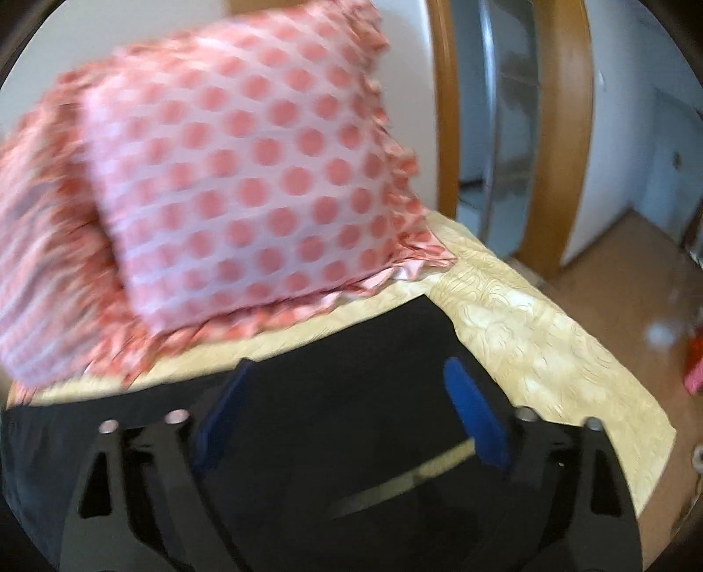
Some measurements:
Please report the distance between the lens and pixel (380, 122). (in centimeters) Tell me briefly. Roughly 33.5 cm from the viewpoint.
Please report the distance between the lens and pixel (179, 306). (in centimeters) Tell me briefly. Roughly 26.2 cm from the viewpoint.
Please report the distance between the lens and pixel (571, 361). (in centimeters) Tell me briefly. Roughly 20.7 cm from the viewpoint.
